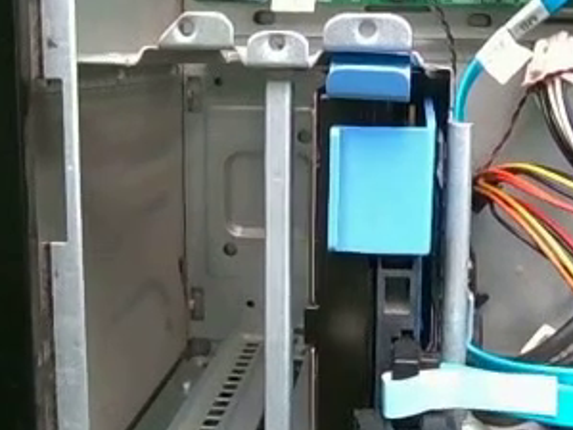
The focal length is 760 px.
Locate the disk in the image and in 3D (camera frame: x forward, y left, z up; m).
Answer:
(378, 185), at (0.152, -0.019, 0.006)

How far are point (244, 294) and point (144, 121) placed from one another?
9.4 cm

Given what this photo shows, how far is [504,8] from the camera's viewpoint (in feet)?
0.91

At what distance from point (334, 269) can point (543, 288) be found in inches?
6.85

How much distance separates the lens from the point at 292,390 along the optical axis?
169 mm

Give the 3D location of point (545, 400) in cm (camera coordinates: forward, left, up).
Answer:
(14.8, -5.1, -3.6)

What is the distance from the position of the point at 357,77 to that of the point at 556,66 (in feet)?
0.51

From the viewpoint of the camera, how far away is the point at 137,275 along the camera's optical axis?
0.26m

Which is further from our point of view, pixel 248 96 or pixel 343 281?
pixel 248 96

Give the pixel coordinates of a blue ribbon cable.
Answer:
(533, 402)

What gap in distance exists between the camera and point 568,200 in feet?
0.80

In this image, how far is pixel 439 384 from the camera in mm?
151

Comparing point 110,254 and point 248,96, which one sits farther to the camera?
point 248,96

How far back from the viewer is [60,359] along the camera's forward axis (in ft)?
0.52

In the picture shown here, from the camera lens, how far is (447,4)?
0.28 metres

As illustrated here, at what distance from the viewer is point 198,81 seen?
308 millimetres

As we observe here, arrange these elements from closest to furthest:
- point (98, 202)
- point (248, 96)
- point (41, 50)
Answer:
point (41, 50) → point (98, 202) → point (248, 96)

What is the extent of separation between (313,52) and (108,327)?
11.6 centimetres

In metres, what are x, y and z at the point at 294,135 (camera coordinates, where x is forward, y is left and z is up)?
(0.158, -0.002, 0.017)
